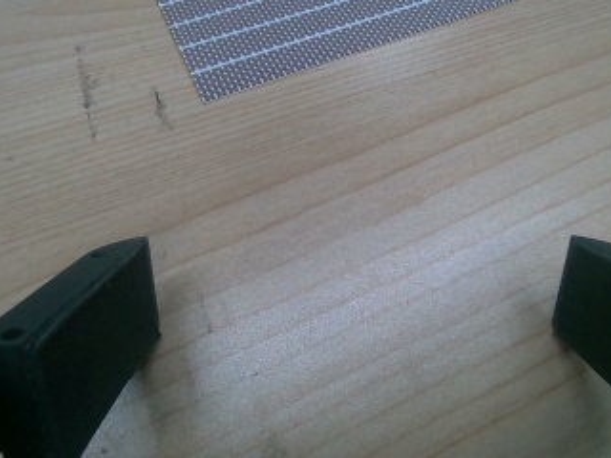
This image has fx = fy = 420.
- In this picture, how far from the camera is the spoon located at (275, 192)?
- I can't spot any spoon.
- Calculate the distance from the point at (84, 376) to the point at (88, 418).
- Best guess: 0.7 centimeters.
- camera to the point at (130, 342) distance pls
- 7.6 centimeters, roughly.
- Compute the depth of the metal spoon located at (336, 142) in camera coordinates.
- The camera can't see the metal spoon from here.
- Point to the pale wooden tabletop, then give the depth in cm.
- (363, 191), 11.5 centimeters
